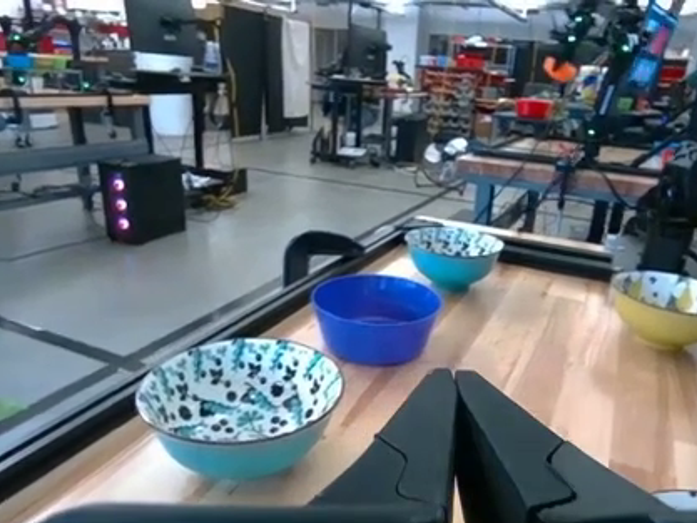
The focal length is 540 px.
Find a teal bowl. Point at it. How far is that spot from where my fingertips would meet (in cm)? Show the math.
Where the fingertips would meet: at (461, 401), depth ≈ 11.0 cm
Teal bowl: at (438, 258), depth ≈ 61.8 cm
Forward = object depth − fingertip depth = 61.8 − 11.0 = 50.8 cm
Right of the fingertips ≈ 2.1 cm
Down from the fingertips ≈ -7.4 cm
Distance = √(forward² + right² + down²) = √(50.8² + 2.1² + (-7.4)²) = 51.4 cm
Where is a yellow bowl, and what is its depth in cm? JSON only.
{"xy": [684, 324], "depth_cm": 50.4}
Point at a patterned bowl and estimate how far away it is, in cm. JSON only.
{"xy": [238, 400], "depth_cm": 37.4}
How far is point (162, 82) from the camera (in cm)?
366.7
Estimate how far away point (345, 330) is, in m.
0.454
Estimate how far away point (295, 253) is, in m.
0.676
